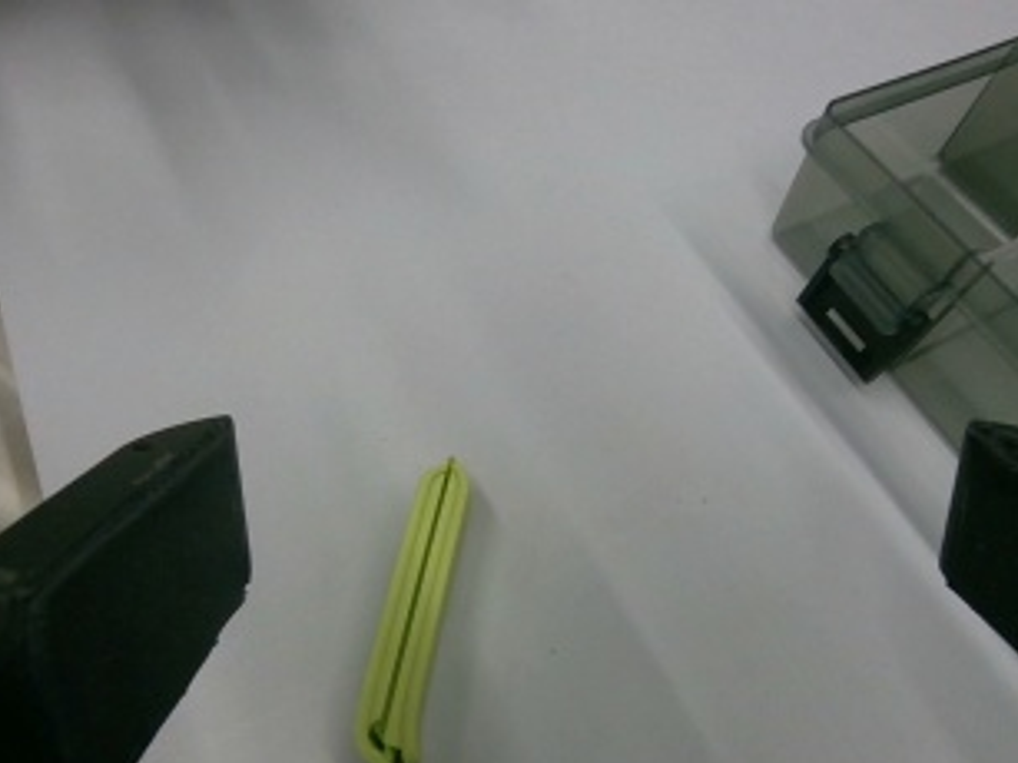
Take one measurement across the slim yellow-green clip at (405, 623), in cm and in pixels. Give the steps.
Real size ≈ 1.0 cm
Edge pixels: (384, 619), (439, 630)
Size in pixels = √((439 − 384)² + (630 − 619)²) = 56 px
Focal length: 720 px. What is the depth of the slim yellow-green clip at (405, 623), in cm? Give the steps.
Depth = focal length × real size ÷ size in pixels = 720 × 1.0 ÷ 56 = 12.9 cm
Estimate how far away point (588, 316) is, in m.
0.18
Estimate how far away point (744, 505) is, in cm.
15.7
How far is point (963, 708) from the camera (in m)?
0.14
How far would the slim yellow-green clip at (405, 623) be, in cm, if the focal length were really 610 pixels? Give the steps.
Depth = focal length × real size ÷ size in pixels = 610 × 1.0 ÷ 56 = 10.9 cm
